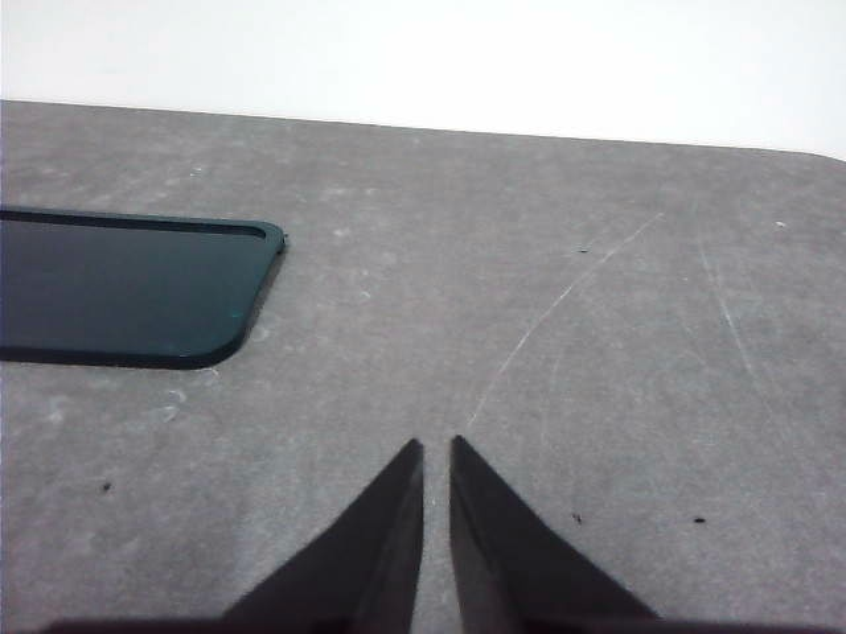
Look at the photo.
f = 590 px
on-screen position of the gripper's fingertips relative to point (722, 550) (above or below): above
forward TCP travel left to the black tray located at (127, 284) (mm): 243
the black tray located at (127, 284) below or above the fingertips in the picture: above
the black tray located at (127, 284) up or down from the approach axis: down
